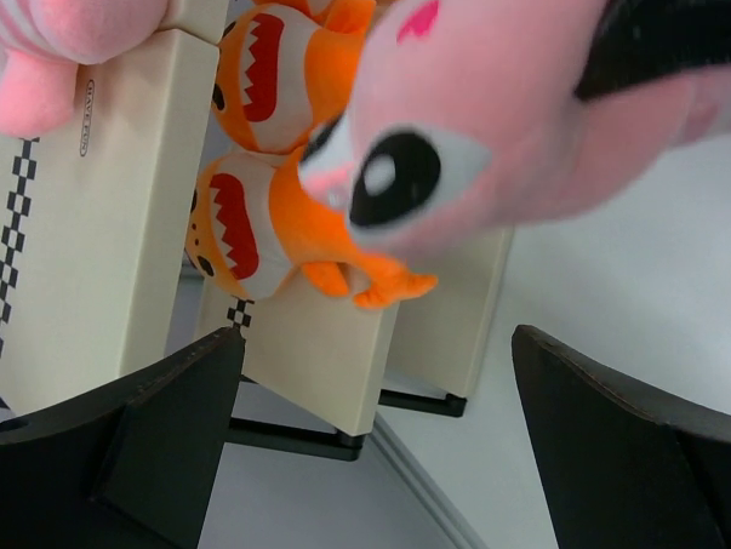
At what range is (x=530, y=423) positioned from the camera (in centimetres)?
13.2

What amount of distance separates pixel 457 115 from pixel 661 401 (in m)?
0.07

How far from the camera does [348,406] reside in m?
0.39

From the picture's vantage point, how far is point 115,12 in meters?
0.18

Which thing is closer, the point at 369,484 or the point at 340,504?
the point at 340,504

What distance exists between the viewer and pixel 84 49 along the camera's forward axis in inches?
6.95

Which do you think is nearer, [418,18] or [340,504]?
[418,18]

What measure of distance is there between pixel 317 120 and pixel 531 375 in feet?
0.96

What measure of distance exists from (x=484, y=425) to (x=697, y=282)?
0.27m

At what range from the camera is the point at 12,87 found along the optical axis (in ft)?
0.69

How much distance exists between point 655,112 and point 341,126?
0.08 meters

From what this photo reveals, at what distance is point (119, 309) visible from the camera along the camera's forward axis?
0.22m

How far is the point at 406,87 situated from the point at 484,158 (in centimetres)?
2.6

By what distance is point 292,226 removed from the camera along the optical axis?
35.4 cm

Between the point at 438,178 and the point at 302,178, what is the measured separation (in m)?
0.06

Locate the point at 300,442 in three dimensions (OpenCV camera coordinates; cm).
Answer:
(-5.4, 14.0, 39.3)

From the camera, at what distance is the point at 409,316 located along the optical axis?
0.60m

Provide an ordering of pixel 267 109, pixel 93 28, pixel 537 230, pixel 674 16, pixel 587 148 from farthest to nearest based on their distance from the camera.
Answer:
pixel 537 230 → pixel 267 109 → pixel 93 28 → pixel 587 148 → pixel 674 16

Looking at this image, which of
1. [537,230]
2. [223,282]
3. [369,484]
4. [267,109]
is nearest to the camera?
[267,109]

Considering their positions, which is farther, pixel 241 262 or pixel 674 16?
pixel 241 262

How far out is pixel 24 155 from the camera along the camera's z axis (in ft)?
1.04

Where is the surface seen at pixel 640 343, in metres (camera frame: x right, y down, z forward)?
(0.275, 0.069, 0.465)

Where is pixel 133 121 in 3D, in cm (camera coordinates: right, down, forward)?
(-11.0, -7.3, 22.6)
